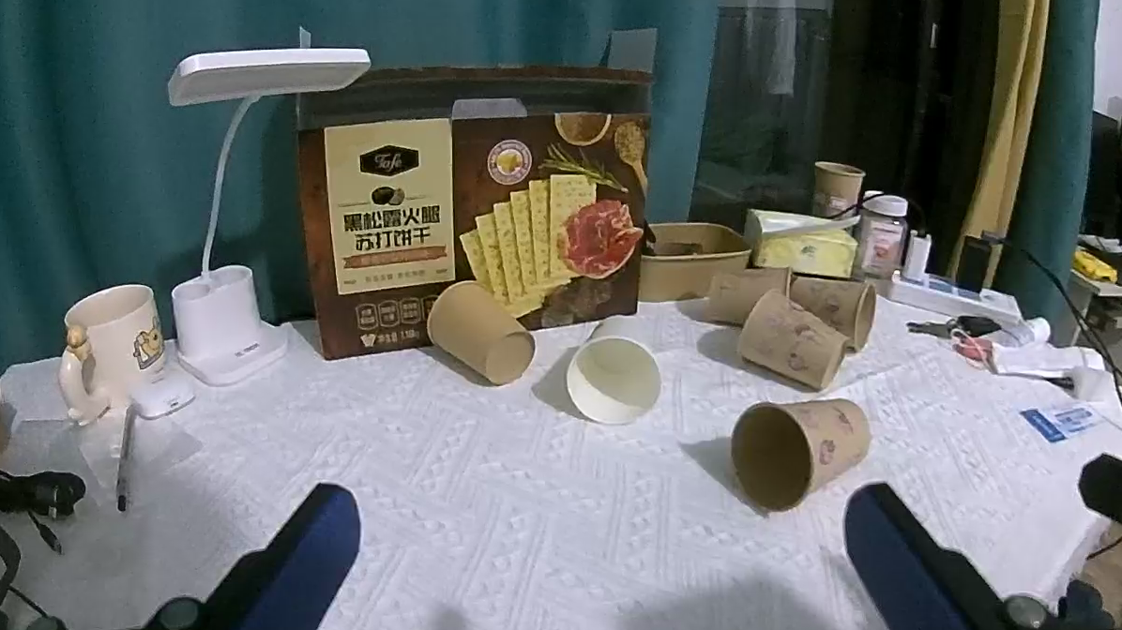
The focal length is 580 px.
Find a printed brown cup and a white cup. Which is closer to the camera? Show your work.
Printed brown cup: pixel (785, 450), depth ~ 37.3 cm
White cup: pixel (614, 382), depth ~ 44.4 cm
Depths: 37.3 < 44.4
Closer to the camera: printed brown cup
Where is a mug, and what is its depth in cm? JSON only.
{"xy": [113, 352], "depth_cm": 36.1}
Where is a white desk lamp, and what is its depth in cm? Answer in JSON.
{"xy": [228, 339], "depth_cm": 45.8}
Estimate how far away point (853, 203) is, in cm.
73.8
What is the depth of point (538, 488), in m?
0.370
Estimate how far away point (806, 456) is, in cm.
36.8
